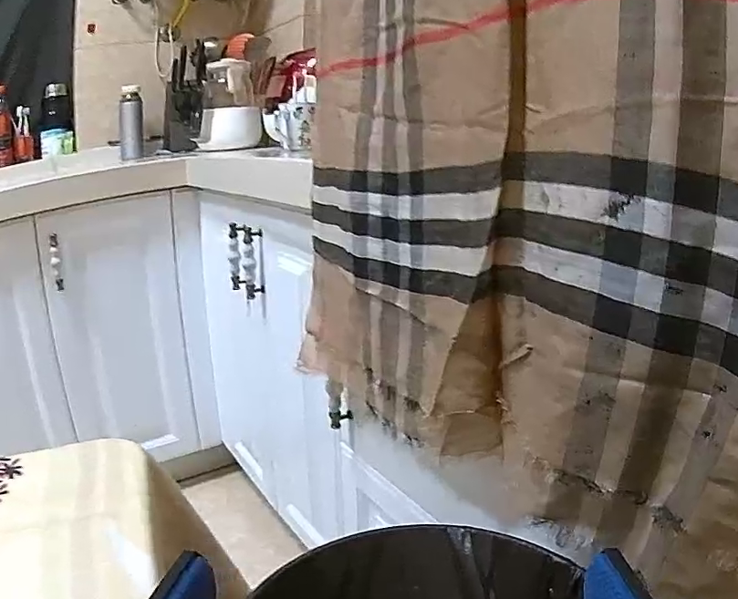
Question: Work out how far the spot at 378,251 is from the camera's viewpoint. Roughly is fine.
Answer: 51 cm

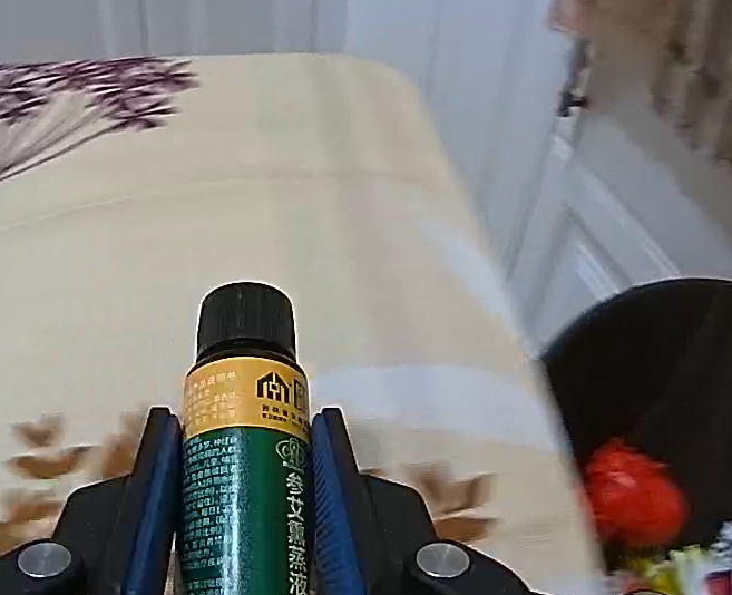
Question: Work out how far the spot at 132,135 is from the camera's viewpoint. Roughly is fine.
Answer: 25 cm

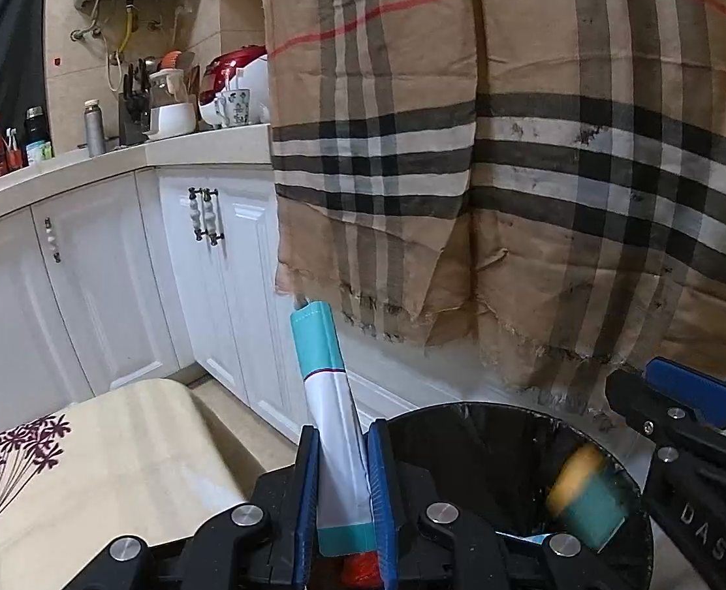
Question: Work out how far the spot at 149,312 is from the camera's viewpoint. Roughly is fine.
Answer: 104 cm

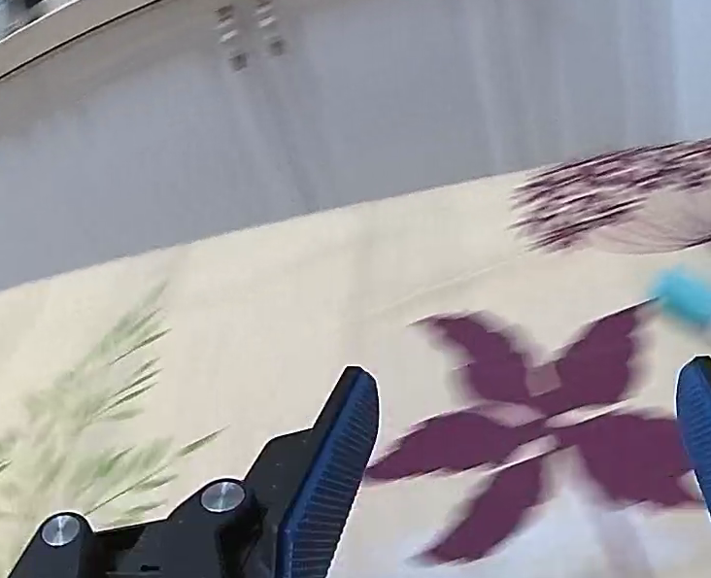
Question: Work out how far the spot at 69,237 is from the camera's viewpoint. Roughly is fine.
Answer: 115 cm

